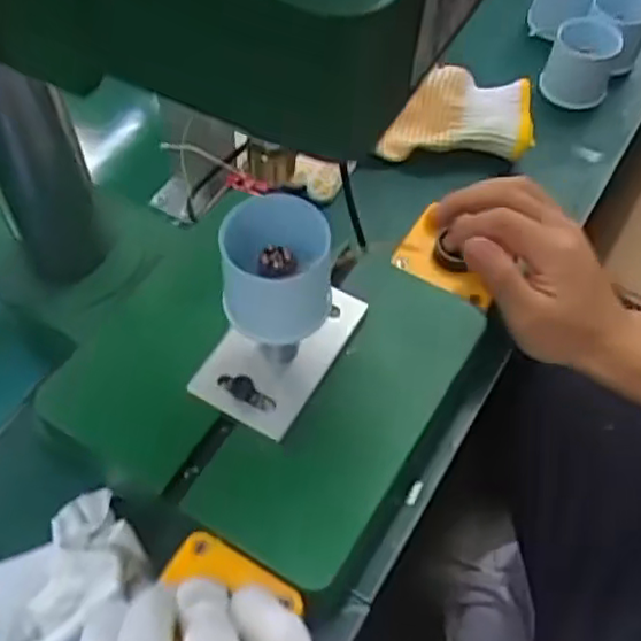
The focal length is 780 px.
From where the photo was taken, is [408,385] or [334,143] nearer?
[334,143]

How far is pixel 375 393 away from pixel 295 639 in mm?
140

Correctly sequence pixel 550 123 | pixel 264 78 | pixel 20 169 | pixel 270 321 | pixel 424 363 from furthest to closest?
pixel 550 123, pixel 424 363, pixel 20 169, pixel 270 321, pixel 264 78

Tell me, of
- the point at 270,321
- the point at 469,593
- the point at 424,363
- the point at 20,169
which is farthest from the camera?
the point at 469,593

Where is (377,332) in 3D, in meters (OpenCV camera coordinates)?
(0.033, 0.007, 0.450)

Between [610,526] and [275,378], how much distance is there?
40.6cm

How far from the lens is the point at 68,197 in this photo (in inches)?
16.96

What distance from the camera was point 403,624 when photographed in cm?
120.0

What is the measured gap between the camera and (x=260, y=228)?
35.9cm

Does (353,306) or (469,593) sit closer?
(353,306)

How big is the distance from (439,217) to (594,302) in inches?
4.29

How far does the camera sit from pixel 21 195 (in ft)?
1.378

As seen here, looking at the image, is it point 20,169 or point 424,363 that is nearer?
point 20,169

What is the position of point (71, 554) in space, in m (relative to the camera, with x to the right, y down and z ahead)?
(-0.134, 0.126, 0.419)

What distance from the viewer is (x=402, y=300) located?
18.18 inches

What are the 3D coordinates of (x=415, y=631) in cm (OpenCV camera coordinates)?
(14.4, 47.4, 119.6)

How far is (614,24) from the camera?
67.3 cm

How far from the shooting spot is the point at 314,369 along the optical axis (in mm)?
437

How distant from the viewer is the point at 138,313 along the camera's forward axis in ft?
1.536

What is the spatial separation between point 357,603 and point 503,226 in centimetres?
23.5

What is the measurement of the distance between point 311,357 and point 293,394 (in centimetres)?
2.6

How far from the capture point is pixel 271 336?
375 mm

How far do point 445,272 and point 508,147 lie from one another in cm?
18.2
